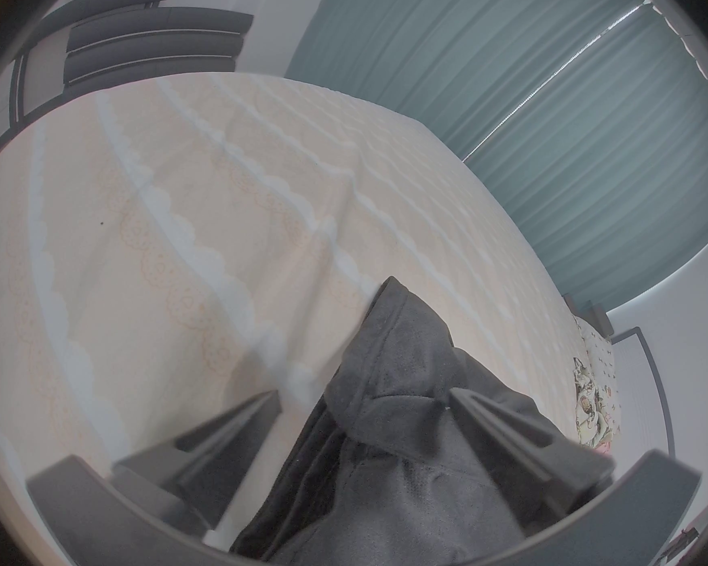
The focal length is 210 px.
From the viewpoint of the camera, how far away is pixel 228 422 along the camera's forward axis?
0.063 meters

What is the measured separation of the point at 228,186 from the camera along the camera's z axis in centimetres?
12.2

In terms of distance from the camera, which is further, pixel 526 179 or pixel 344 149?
pixel 526 179

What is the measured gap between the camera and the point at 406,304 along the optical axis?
13.0 centimetres

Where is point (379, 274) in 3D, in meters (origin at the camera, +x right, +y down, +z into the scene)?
(0.018, -0.006, 0.151)

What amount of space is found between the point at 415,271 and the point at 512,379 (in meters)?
0.174

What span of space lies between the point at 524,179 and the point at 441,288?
4.835 ft

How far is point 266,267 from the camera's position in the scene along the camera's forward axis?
10.9 centimetres

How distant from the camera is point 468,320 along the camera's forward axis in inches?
7.35

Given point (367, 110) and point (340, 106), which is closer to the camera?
point (340, 106)

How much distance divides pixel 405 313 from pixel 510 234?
2.416 feet

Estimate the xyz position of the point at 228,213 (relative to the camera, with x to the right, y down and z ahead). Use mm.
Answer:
(-75, -42, 112)

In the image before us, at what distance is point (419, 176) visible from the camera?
33.2 centimetres

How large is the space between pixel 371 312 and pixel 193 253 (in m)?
0.102

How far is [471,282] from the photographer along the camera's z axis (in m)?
0.230

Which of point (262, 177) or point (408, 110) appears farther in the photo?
point (408, 110)

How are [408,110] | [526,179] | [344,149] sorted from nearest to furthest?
[344,149] → [526,179] → [408,110]

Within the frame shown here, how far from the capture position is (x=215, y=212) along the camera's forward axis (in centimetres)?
10.8

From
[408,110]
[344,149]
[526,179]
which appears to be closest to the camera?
[344,149]

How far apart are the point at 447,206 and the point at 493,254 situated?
0.131 metres

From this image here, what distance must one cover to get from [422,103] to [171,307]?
1.641m

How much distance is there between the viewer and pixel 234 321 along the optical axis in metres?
0.087

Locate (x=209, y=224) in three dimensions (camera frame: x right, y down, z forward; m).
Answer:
(-0.081, -0.034, 0.103)
